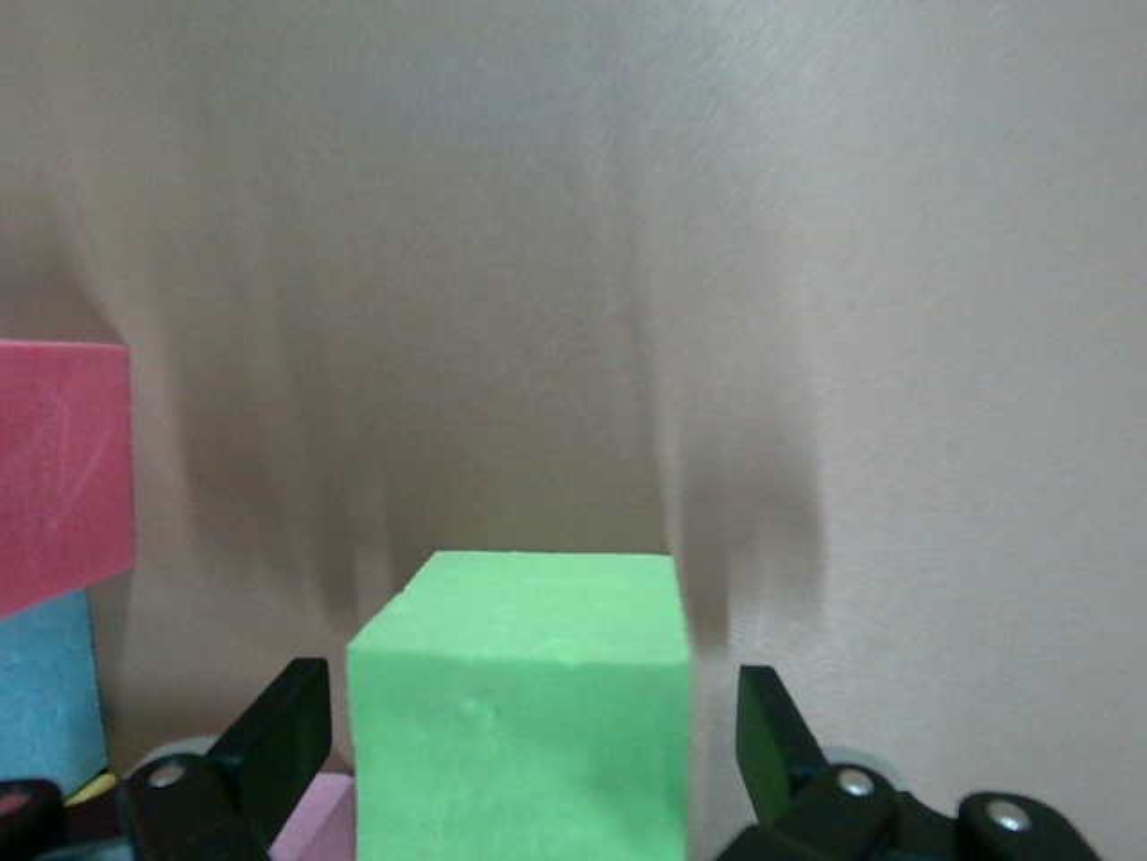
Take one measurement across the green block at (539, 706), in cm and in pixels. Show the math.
Real size ≈ 5.6 cm
Endpoints: (350, 706), (687, 706)
Size in pixels = 687 − 350 = 337 px
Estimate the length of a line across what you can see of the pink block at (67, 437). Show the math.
Real size ≈ 5.8 cm
Endpoints: (67, 343), (67, 591)
Size in pixels = 591 − 343 = 248 px
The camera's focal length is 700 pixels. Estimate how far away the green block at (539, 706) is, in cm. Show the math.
Distance from the camera = focal length × real size ÷ size in pixels = 700 × 5.6 ÷ 337 = 11.6 cm
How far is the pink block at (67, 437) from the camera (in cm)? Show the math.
Distance from the camera = focal length × real size ÷ size in pixels = 700 × 5.8 ÷ 248 = 16.4 cm
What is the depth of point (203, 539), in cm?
18.3
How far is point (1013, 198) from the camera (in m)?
0.153
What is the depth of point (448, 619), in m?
0.127
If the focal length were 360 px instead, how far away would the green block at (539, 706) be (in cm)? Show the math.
Distance from the camera = focal length × real size ÷ size in pixels = 360 × 5.6 ÷ 337 = 6.0 cm
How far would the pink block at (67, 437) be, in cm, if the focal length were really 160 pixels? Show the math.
Distance from the camera = focal length × real size ÷ size in pixels = 160 × 5.8 ÷ 248 = 3.7 cm
